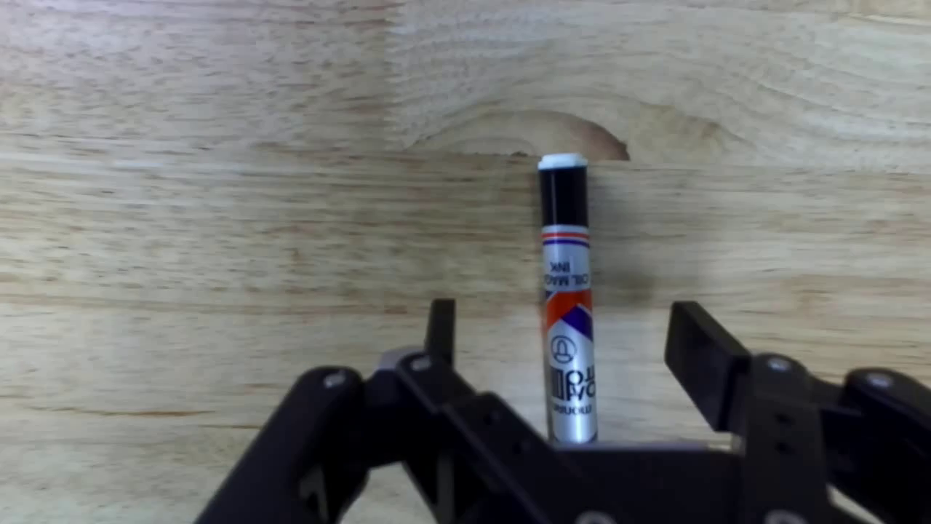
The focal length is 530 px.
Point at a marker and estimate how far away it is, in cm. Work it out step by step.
Location: (564, 168)
Opposite edges: (544, 299), (590, 297)
Span in pixels = sqrt((590 - 544)^2 + (299 - 297)^2) = 46 px
True span: about 1.5 cm
Distance from the camera = focal length * true span / span in pixels = 530 * 1.5 / 46 = 17.3 cm
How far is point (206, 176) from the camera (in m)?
0.183
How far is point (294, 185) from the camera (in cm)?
18.3
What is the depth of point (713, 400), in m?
0.136
